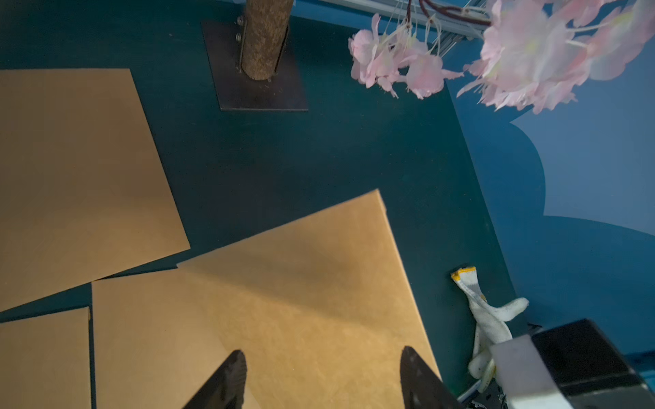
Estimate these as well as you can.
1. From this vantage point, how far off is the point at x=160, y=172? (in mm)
290
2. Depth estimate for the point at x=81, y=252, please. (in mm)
247
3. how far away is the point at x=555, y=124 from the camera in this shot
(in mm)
460
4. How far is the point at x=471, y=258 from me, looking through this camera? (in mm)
498
